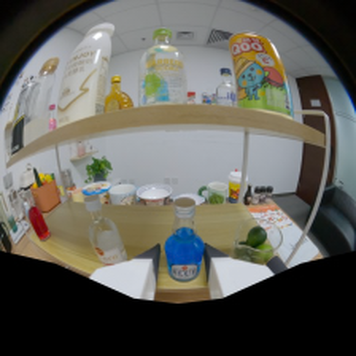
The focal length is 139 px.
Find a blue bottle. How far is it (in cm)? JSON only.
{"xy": [183, 253], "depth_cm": 11.3}
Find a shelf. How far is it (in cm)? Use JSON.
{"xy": [175, 119], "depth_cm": 6.6}
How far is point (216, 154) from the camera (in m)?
1.911
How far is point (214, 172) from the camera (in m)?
1.994
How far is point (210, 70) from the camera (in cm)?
151.0
